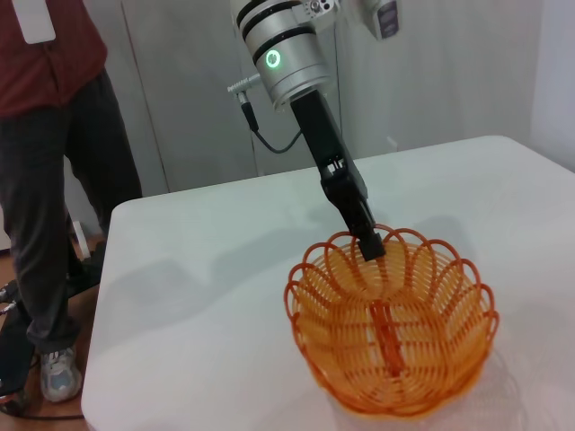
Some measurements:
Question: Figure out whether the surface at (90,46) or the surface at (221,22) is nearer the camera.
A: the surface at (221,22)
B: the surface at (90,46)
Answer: B: the surface at (90,46)

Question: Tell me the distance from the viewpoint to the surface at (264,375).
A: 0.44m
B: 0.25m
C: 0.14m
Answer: A: 0.44m

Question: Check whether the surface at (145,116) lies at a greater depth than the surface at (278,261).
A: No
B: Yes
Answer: B: Yes

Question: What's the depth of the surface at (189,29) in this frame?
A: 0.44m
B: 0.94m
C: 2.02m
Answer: C: 2.02m

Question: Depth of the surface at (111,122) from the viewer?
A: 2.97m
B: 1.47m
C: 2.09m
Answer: B: 1.47m

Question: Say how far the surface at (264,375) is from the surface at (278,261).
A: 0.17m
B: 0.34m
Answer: A: 0.17m

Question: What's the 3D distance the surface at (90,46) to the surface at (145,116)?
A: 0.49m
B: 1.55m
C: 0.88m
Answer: C: 0.88m

